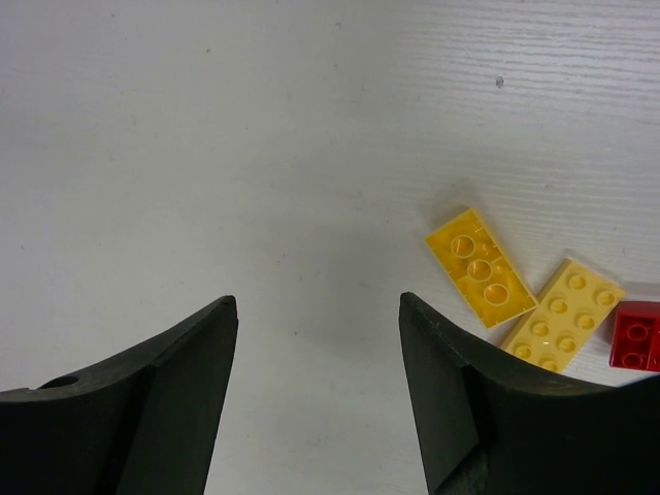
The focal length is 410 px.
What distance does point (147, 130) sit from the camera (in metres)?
0.285

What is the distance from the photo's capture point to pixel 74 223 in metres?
0.335

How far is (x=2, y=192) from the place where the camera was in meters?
0.352

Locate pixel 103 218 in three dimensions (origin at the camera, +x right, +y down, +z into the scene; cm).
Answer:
(-18.2, -2.6, 32.3)

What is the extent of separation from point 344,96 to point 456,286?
125 mm

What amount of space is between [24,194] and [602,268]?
1.417ft

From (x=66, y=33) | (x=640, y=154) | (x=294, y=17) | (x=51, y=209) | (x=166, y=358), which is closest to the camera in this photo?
(x=166, y=358)

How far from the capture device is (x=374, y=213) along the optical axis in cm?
25.0

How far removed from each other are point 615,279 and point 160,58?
0.998 feet

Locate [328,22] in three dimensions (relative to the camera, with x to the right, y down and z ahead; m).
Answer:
(-0.002, -0.127, 0.226)

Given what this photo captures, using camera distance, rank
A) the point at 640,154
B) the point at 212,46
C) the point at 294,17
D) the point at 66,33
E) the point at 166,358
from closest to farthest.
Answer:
the point at 166,358, the point at 640,154, the point at 294,17, the point at 212,46, the point at 66,33

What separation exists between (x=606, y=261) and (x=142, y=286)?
0.323 m

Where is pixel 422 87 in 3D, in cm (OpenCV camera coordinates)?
(4.9, -8.9, 22.0)

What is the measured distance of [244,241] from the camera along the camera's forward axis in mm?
286

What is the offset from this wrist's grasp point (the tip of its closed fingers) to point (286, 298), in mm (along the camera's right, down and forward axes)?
(-27, 15, 140)

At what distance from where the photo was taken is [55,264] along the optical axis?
0.358 meters

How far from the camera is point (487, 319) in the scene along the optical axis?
225 mm

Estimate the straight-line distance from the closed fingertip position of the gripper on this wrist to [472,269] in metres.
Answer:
0.107

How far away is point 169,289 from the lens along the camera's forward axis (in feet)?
1.056

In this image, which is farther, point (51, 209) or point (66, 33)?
point (51, 209)

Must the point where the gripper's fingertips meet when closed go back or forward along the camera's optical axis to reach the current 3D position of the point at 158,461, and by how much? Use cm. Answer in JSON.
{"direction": "back", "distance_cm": 6.7}

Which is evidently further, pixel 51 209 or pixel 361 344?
pixel 51 209

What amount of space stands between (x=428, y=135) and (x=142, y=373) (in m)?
0.193

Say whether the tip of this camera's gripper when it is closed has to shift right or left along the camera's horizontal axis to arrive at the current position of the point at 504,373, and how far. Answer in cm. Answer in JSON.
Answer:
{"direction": "right", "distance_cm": 3.8}

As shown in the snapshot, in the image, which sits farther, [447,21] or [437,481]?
[447,21]

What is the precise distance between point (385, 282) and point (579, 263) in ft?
0.358

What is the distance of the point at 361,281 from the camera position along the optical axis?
0.266 meters
